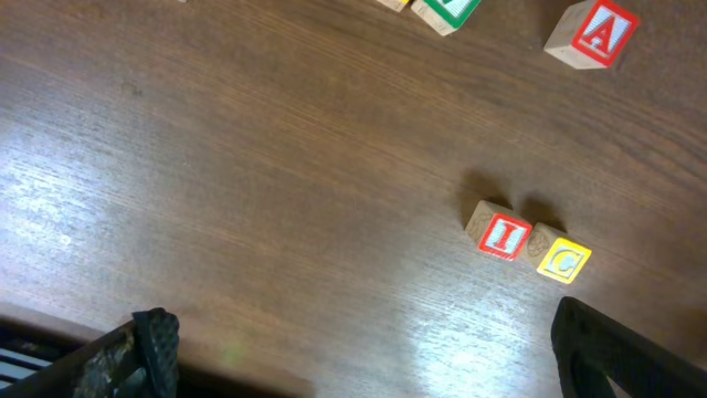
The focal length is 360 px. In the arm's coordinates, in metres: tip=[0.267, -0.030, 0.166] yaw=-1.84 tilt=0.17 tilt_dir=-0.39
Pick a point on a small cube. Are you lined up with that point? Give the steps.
Small cube: pixel (556, 254)
Where the gripper would land: (348, 177)
Offset right in the picture ≈ 0.149 m
Offset up in the picture ≈ -0.049 m
Picture right, in the arm's axes = (cos(yaw), sin(yaw)) = (cos(-1.84), sin(-1.84)) = (-0.266, -0.964)
Picture up, in the arm's axes = (-sin(yaw), cos(yaw)) = (0.964, -0.266)
Move = offset right * picture right + offset up * picture up = 0.149 * (-0.266, -0.964) + (-0.049) * (0.964, -0.266) = (-0.087, -0.131) m
Goal = tip + move = (0.267, -0.030) + (-0.087, -0.131) = (0.180, -0.161) m
Distance to move = sqrt((-0.087)^2 + (-0.131)^2) = 0.157 m
Lined up (within 0.02 m)? 0.157 >= 0.02, so no
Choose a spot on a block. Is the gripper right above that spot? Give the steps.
Block: pixel (497, 228)
Where the gripper would land: (348, 177)
Offset right in the picture ≈ 0.104 m
Offset up in the picture ≈ -0.030 m
Picture right, in the arm's axes = (cos(yaw), sin(yaw)) = (cos(-1.84), sin(-1.84)) = (-0.266, -0.964)
Picture up, in the arm's axes = (-sin(yaw), cos(yaw)) = (0.964, -0.266)
Move = offset right * picture right + offset up * picture up = 0.104 * (-0.266, -0.964) + (-0.030) * (0.964, -0.266) = (-0.057, -0.092) m
Goal = tip + move = (0.267, -0.030) + (-0.057, -0.092) = (0.210, -0.122) m
Distance to move = sqrt((-0.057)^2 + (-0.092)^2) = 0.108 m
Lined up (within 0.02 m)? 0.108 >= 0.02, so no
